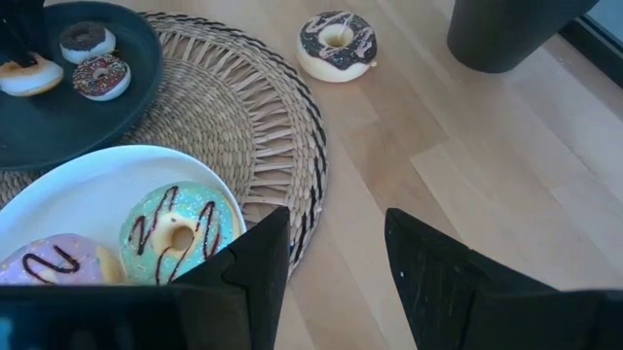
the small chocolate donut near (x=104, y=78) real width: 0.048 m
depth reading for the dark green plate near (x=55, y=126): 0.283 m
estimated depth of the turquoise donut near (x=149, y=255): 0.205 m
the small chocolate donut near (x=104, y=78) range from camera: 0.284 m
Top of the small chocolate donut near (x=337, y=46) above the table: 0.030 m
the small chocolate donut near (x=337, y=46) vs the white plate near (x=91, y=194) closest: The white plate
